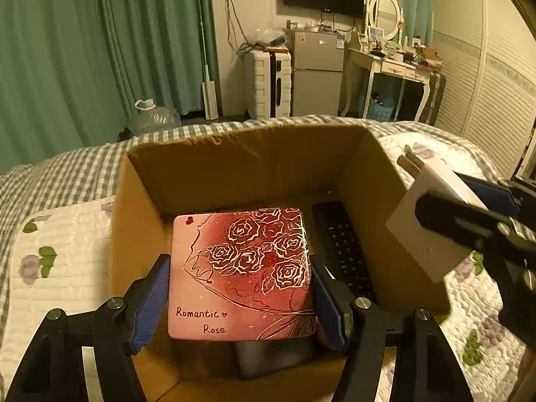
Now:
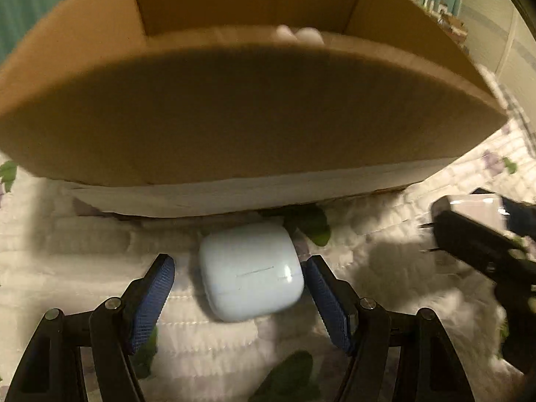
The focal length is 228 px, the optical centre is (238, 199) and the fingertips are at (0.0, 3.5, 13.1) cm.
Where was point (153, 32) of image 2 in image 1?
[164, 208]
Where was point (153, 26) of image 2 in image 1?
[163, 204]
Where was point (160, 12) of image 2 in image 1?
[169, 194]
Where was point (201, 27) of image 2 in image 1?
[208, 202]
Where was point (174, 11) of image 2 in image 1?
[182, 193]
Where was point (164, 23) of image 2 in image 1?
[174, 201]
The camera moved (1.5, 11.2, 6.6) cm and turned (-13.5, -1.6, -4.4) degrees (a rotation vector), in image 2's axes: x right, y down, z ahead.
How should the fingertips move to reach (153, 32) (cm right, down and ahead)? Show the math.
Same point in image 1: (164, 208)
Lens distortion: too large to triangulate
Depth ≈ 16.3 cm
Right of the camera ≈ -8.2 cm
Down from the camera ≈ -16.1 cm
From the fingertips = (right, down, depth) - fingertips = (-8.2, -16.1, 16.3) - (0.0, 3.5, 13.1) = (-8.2, -19.6, 3.2) cm
Is that point where the fingertips would close? no
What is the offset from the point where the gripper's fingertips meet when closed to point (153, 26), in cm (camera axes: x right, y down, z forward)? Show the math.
Same point in image 1: (163, 204)
Lens distortion: too large to triangulate
Depth ≈ 15.7 cm
Right of the camera ≈ -8.0 cm
Down from the camera ≈ -16.4 cm
From the fingertips = (right, down, depth) - fingertips = (-8.0, -16.4, 15.7) - (0.0, 3.5, 13.1) = (-8.0, -19.9, 2.6) cm
Is that point where the fingertips would close? no
